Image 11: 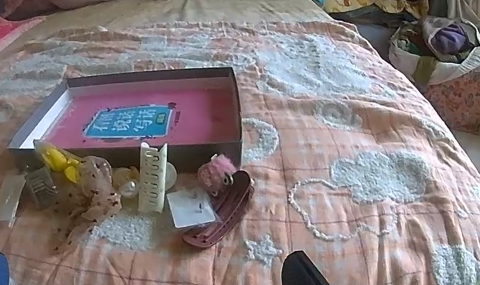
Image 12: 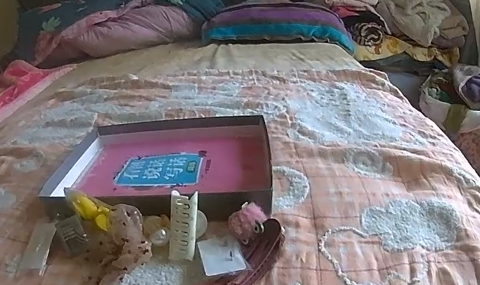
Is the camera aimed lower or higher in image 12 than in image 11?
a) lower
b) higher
b
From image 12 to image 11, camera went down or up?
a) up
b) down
b
